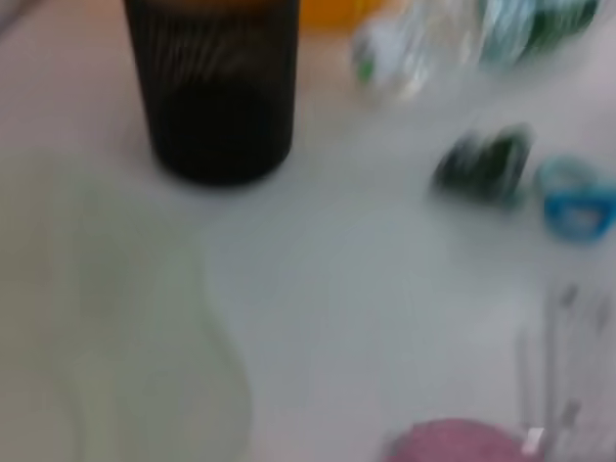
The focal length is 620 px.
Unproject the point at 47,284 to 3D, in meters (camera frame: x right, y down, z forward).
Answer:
(-0.121, 0.025, 0.291)

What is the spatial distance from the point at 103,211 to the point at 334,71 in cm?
16.9

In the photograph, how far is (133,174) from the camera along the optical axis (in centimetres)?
33.4

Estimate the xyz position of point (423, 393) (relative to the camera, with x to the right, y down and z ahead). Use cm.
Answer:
(5.0, 7.0, 27.0)

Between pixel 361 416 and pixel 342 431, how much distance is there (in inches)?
0.42

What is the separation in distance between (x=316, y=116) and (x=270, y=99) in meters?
0.07

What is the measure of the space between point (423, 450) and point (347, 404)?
0.118 feet

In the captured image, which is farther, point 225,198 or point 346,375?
point 225,198

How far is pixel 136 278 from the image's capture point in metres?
0.30

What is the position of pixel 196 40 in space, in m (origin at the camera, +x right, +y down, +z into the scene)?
(-0.046, -0.079, 0.258)

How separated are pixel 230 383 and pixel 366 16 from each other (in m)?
0.28

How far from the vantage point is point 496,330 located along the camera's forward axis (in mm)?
290

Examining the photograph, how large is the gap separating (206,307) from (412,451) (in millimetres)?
110

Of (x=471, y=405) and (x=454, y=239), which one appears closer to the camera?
(x=471, y=405)

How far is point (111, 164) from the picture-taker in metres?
0.34

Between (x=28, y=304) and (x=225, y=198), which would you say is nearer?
(x=28, y=304)

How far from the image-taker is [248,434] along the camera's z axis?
25.5 cm

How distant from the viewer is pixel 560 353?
28.5 centimetres

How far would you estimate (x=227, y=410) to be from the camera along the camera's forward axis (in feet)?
0.86

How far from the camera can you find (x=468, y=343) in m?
0.28

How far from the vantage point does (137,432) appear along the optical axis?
0.25m
